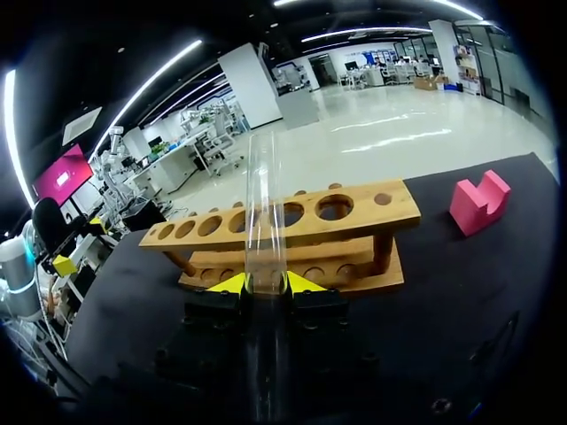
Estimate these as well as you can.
Input: Check whether the distance from the camera to the rack located at (376,217) is below 5in.
Output: yes
Input: is the spot at (368,338) nearer to camera compared to the spot at (169,178)
Output: yes
Input: checking depth order, the spot at (202,252) or the spot at (289,128) nearer the camera?
Output: the spot at (202,252)
Input: distance camera the spot at (402,219)
(in inches)
Output: roughly 2.9in
